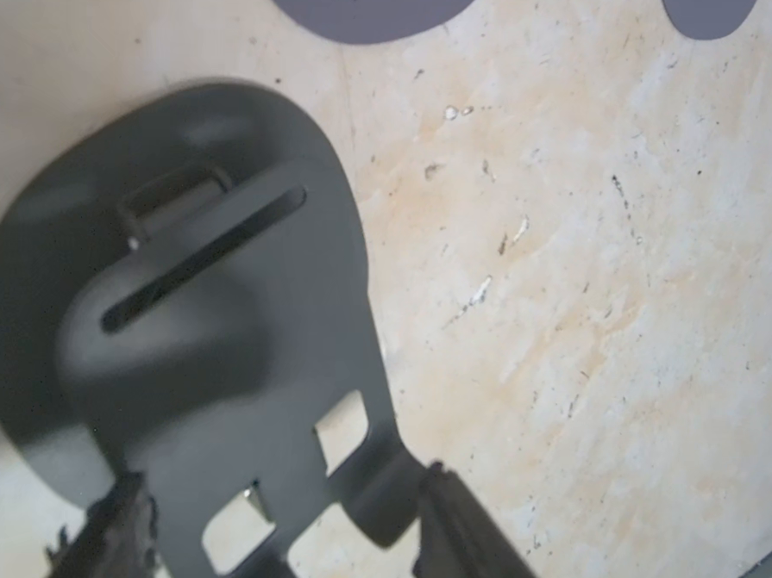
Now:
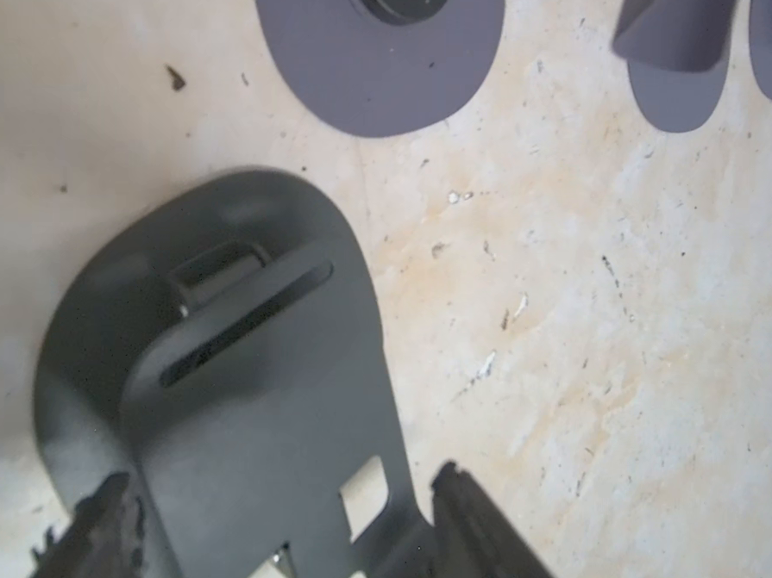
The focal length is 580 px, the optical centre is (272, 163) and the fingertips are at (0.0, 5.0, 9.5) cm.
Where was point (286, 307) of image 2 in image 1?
[253, 236]
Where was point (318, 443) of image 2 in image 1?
[291, 381]
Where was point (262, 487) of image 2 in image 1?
[229, 428]
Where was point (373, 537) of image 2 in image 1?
[350, 470]
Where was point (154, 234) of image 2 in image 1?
[101, 157]
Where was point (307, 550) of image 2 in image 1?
[279, 485]
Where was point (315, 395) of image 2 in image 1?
[287, 332]
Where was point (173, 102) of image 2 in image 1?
[117, 2]
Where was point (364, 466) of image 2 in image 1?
[342, 400]
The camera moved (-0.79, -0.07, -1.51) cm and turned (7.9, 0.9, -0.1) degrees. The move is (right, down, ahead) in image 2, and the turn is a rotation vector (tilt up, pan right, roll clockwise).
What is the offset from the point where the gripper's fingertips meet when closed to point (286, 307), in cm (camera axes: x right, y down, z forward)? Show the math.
In image 1: (253, 236)
Lens distortion: small
Corrected for the turn = (253, 236) rotated by (-7.9, -0.9, 0.1) degrees = (243, 319)
Shift in x = 243 - 286 = -43 px
Pixels from centre = 243 - 272 = -29 px
Depth = (focal length × move right - pixels from centre × move ahead) / shift = (580 × (-0.79) - (-29) × (-1.51)) / (-43) = (-458.2 - 43.79) / (-43) = -501.99 / (-43) = 11.7 cm
Right of the camera ≈ 0.3 cm
Down from the camera ≈ 2.7 cm
From the fingertips = (right, down, depth) - fingertips = (0.3, 2.7, 11.7) - (0.0, 5.0, 9.5) = (0.3, -2.3, 2.2) cm
Between the fingers? no
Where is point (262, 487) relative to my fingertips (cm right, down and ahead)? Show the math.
In image 1: (229, 428)
Lens distortion: small
Corrected for the turn = (229, 428) rotated by (-7.9, -0.9, 0.1) degrees = (216, 532)
Shift in x = 216 - 262 = -46 px
Pixels from centre = 216 - 272 = -56 px
Depth = (focal length × move right - pixels from centre × move ahead) / shift = (580 × (-0.79) - (-56) × (-1.51)) / (-46) = (-458.2 - 84.56) / (-46) = -542.76 / (-46) = 11.8 cm
Right of the camera ≈ -0.2 cm
Down from the camera ≈ 6.2 cm
From the fingertips = (right, down, depth) - fingertips = (-0.2, 6.2, 11.8) - (0.0, 5.0, 9.5) = (-0.2, 1.2, 2.3) cm
Between the fingers? no
